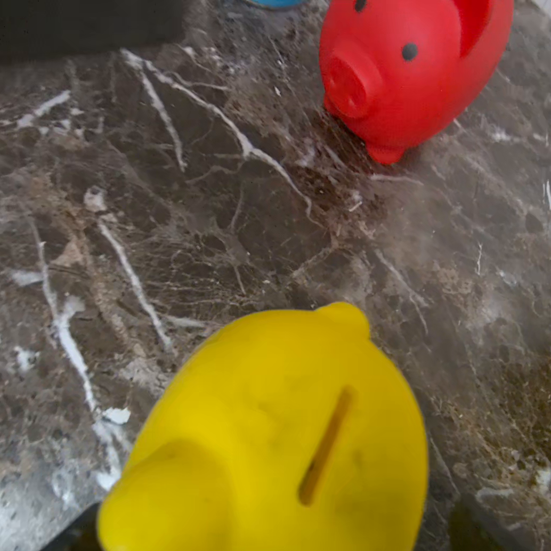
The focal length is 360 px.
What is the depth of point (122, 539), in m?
0.062
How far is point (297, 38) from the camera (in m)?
0.290
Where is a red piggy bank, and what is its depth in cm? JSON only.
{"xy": [410, 56], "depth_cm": 18.6}
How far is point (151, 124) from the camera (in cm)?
23.8
